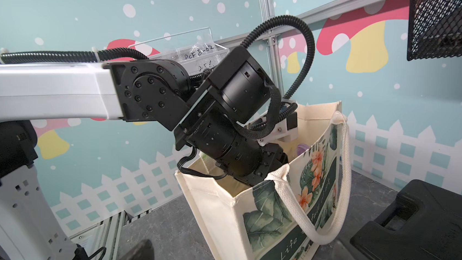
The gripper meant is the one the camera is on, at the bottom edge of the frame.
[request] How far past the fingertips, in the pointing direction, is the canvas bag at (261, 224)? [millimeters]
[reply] ~119 millimeters
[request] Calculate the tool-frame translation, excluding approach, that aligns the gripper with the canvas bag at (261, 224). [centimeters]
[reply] 2.3 centimeters to the right and 10.9 centimeters down
